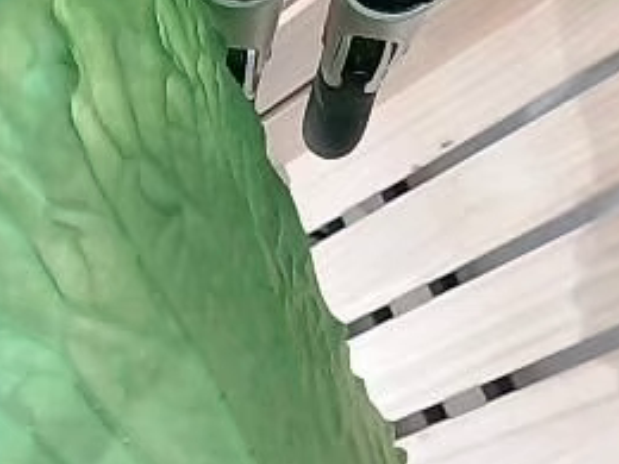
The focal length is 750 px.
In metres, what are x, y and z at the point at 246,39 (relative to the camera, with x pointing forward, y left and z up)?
(0.151, 0.013, 0.035)

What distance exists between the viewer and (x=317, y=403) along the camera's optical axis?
114 millimetres

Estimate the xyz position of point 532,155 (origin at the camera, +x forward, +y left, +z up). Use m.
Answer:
(0.352, -0.091, 0.030)

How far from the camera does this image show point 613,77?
0.347 meters

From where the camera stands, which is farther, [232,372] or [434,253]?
[434,253]

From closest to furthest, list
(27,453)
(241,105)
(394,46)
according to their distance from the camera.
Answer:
1. (27,453)
2. (241,105)
3. (394,46)

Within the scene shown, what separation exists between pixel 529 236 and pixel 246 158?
0.254 metres

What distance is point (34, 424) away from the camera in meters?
0.092

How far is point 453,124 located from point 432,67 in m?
0.027

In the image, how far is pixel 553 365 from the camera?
1.084 feet

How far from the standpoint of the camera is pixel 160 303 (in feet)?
0.324

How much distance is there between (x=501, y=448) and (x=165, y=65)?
10.62 inches

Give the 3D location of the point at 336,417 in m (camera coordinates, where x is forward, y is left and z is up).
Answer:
(0.116, -0.004, -0.028)

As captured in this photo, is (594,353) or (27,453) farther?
(594,353)

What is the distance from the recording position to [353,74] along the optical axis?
0.162m

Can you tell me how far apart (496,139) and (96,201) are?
0.928 feet

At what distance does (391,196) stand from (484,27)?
0.078 m

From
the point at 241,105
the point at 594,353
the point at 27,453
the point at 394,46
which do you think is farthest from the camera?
the point at 594,353

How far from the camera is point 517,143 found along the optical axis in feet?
1.165

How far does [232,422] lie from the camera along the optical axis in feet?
0.345

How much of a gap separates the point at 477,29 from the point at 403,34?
0.741ft

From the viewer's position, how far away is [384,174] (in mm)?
370

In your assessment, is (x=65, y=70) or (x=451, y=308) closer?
(x=65, y=70)
